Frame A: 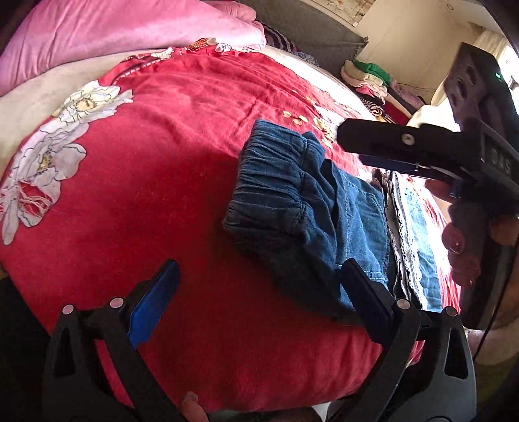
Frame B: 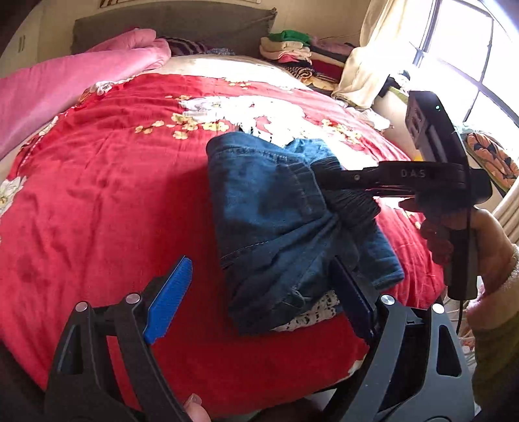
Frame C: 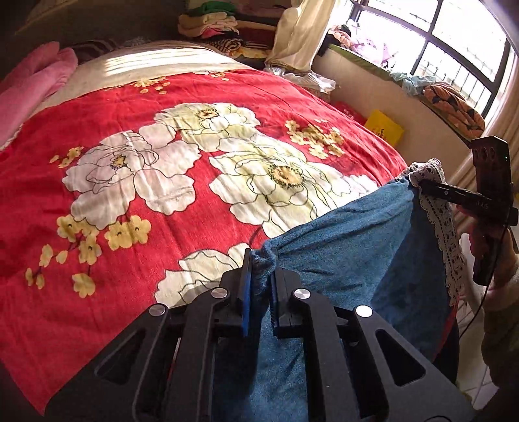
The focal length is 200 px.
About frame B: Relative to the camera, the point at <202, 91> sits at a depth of 43.2 centimeters.
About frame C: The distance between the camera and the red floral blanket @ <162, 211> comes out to 16.1 centimeters.
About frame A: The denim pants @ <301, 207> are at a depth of 9.8 centimeters.
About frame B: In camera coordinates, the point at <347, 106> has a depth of 143.7 centimeters.
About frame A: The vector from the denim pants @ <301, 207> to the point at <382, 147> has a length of 5.2 centimeters.
